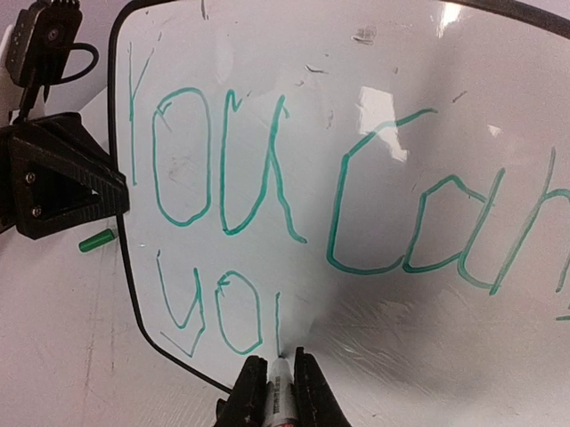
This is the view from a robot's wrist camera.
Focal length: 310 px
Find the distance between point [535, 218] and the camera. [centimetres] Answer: About 6.8 cm from the camera.
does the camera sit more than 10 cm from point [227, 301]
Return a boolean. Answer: true
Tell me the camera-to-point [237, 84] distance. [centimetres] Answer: I'd say 9.7 cm.
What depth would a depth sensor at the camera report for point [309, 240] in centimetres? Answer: 10.5 cm from the camera.
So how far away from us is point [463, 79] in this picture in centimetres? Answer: 6.6 cm or so.
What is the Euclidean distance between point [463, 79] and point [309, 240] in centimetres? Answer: Straight line: 7.1 cm.
